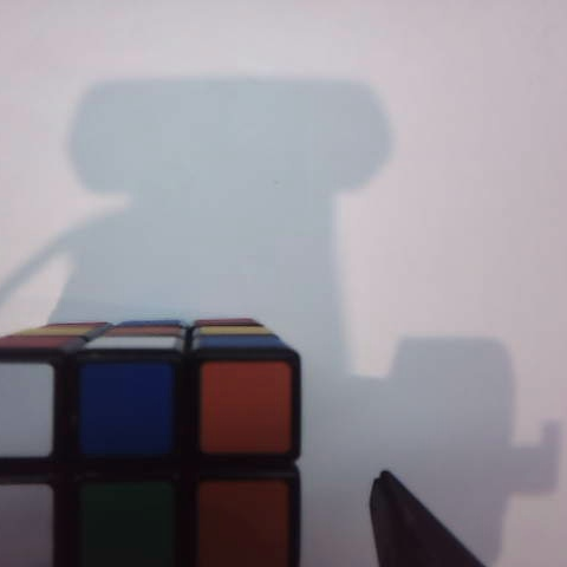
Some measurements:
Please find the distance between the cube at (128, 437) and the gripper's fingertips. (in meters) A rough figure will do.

Around 0.02 m

